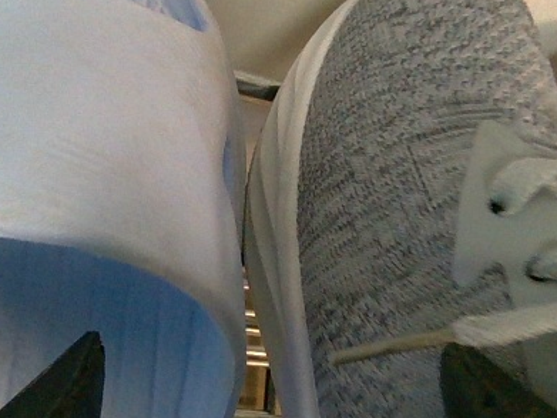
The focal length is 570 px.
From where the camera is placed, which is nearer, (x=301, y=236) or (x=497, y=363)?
(x=497, y=363)

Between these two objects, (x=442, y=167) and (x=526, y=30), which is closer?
(x=442, y=167)

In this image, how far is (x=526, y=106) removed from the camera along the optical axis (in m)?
0.132

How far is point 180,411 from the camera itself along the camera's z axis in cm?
13.3

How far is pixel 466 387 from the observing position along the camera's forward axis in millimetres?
92

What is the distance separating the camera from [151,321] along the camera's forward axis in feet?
0.451

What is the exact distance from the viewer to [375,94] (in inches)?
5.68

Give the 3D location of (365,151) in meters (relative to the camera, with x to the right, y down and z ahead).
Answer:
(0.020, -0.013, 0.137)

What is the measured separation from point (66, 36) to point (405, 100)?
0.078 m

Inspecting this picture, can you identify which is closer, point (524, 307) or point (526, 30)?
point (524, 307)

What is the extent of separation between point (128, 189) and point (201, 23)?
6.6 cm

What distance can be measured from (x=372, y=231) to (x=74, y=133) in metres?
0.067

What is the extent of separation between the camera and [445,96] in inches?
5.37

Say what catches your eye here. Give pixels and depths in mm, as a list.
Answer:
- slipper (19,161): 87 mm
- sneaker (403,231): 122 mm

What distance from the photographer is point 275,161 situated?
15.7cm

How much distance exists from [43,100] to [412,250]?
7.7 centimetres

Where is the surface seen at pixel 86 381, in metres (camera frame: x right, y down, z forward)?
(-0.028, 0.025, 0.081)

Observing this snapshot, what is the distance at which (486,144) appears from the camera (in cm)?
12.3
